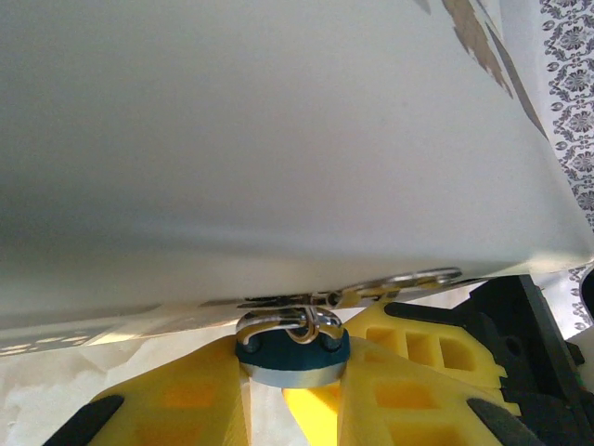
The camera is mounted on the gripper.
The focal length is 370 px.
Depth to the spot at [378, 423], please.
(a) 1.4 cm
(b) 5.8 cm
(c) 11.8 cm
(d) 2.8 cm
b
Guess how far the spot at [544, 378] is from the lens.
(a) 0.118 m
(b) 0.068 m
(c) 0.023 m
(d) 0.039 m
a
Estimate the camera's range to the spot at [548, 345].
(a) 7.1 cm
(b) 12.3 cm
b
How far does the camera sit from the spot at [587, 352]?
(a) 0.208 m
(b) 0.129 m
b
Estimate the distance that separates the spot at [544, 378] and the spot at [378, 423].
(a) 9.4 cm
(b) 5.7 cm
a
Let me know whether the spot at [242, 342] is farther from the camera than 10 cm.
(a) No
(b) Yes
a
